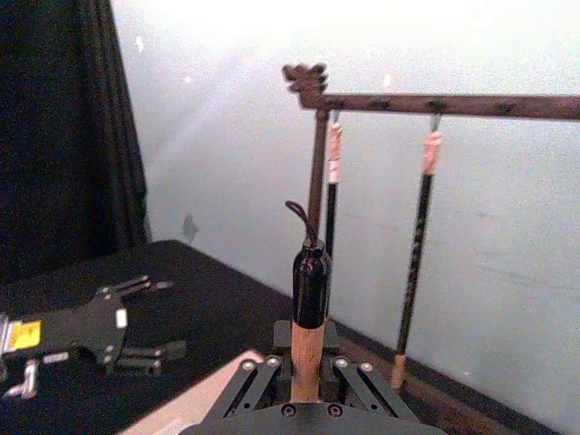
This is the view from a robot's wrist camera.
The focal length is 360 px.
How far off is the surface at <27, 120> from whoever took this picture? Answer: 0.750 metres
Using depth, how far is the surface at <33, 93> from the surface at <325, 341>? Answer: 0.867 metres
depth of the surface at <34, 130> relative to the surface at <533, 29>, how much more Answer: 0.441 metres
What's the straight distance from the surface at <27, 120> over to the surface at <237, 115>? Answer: 0.482 metres
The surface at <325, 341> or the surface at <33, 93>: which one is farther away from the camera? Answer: The surface at <33, 93>
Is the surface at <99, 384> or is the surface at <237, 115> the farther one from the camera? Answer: The surface at <237, 115>
